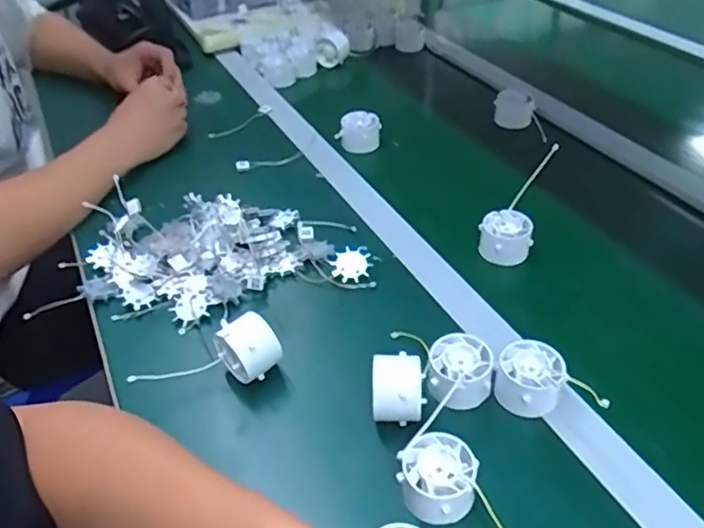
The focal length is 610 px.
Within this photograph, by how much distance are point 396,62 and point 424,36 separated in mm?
69

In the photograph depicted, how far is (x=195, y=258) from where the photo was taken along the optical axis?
0.613 metres

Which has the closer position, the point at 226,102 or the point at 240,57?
the point at 226,102

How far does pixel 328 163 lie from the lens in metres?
0.729

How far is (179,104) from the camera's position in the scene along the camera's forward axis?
2.636ft

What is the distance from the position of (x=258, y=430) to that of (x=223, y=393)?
0.044m

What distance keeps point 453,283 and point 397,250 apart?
7.1cm

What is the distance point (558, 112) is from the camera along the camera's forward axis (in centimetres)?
85.1

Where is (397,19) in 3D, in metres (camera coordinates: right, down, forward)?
(0.080, -0.434, 1.084)

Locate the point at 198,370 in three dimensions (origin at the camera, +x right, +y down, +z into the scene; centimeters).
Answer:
(-13.0, 9.0, 51.4)

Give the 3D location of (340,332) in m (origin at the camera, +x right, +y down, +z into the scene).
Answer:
(-0.011, 0.062, 0.555)

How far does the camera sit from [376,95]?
108.6cm

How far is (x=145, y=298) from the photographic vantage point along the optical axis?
23.12 inches

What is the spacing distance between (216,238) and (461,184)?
0.336 m

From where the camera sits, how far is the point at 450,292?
0.643 meters

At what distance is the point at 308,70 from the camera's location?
100.2cm

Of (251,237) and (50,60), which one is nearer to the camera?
(251,237)

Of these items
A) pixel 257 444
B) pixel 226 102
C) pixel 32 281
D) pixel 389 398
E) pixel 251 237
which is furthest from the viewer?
pixel 226 102

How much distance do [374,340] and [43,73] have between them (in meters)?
0.786

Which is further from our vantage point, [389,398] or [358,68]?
[358,68]

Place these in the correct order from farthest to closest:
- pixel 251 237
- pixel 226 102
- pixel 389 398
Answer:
1. pixel 226 102
2. pixel 251 237
3. pixel 389 398

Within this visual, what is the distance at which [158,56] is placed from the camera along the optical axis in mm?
874

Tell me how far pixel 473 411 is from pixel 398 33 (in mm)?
788
